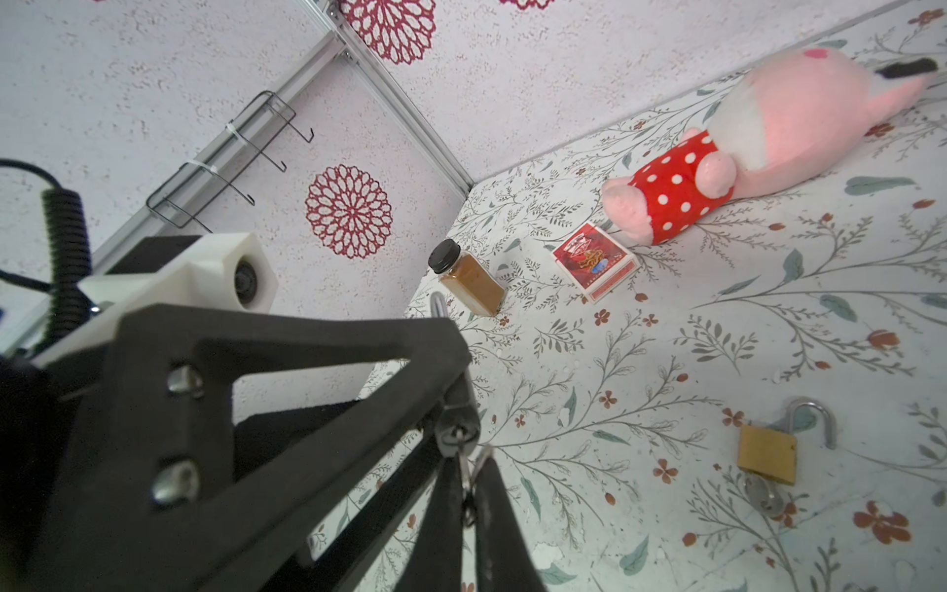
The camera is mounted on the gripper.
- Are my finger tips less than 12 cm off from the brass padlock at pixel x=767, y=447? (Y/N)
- N.
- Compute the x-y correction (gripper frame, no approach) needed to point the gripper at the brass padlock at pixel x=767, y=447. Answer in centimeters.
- Right: 17.3 cm, down: 7.5 cm.
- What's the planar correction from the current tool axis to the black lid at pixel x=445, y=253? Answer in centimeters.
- Left: 2.6 cm, down: 5.7 cm.
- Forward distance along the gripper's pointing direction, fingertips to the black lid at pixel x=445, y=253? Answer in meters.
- 0.311 m.
